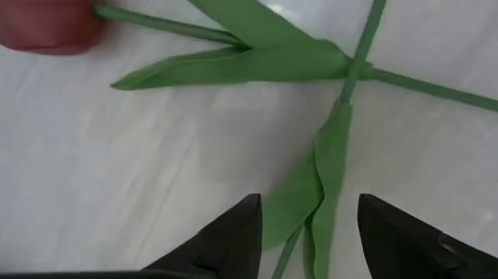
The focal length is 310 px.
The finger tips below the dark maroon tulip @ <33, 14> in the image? Yes.
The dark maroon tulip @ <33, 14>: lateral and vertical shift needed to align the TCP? 100mm left and 66mm up.
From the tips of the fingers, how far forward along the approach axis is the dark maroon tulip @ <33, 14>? 25mm ahead.
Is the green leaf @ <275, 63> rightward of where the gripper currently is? No.
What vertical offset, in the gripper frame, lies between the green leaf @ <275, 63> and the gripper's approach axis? That's 48mm up, gripper frame.
